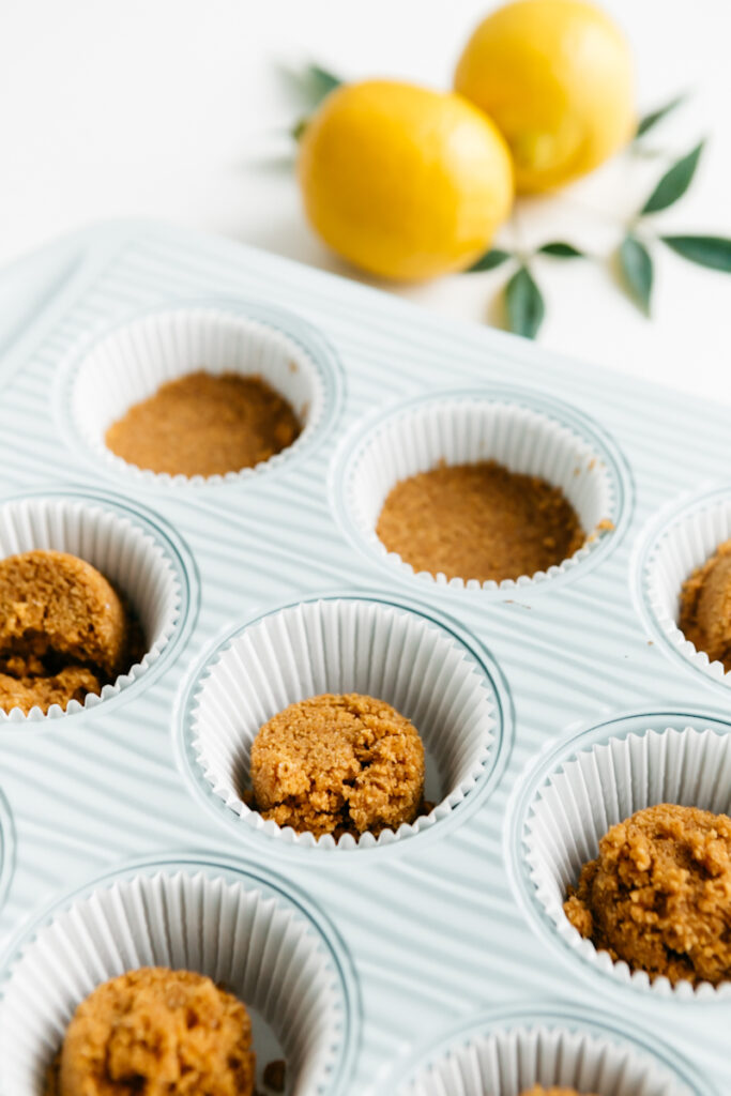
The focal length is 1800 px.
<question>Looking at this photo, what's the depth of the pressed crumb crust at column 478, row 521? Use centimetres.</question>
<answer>It's about 47.4 cm away.</answer>
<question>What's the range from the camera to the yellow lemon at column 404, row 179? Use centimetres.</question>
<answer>Close to 49.3 cm.</answer>
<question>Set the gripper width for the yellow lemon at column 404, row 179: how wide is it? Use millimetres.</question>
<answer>60 mm</answer>
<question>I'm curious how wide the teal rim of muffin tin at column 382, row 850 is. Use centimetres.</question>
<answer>I'd estimate 7.7 cm.</answer>
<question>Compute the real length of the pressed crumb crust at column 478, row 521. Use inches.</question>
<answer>I'd say 2.1 in.</answer>
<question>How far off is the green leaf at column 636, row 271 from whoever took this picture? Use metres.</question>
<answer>0.548 m or so.</answer>
